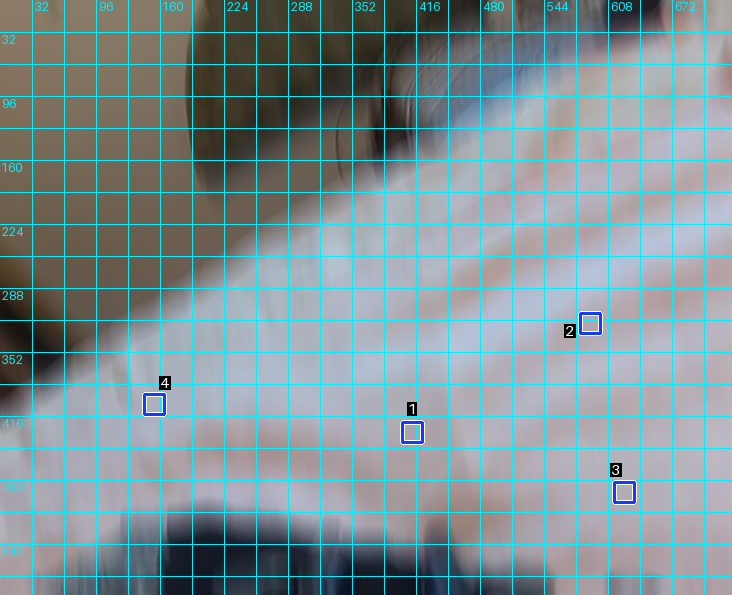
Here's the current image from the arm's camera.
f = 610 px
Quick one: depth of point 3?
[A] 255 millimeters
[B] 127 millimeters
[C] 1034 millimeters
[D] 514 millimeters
[B]
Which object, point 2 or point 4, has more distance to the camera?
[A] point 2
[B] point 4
[B]
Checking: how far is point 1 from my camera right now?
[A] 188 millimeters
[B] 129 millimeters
[A]
